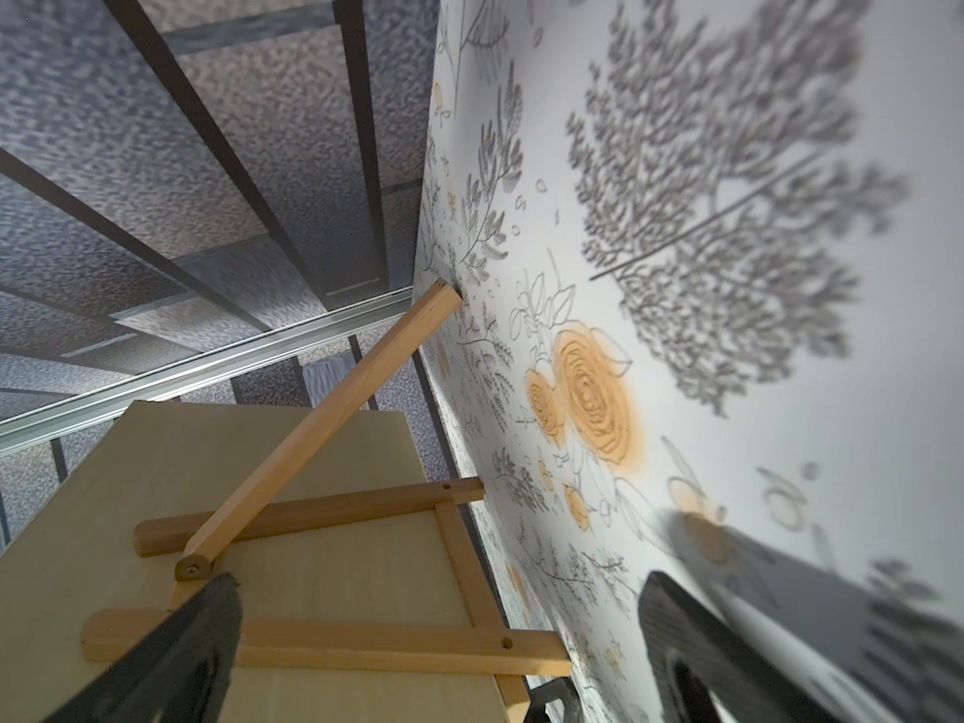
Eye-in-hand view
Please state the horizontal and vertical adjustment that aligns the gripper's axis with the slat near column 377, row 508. 5cm to the left, then 15cm down.
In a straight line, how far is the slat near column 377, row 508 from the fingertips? About 24cm.
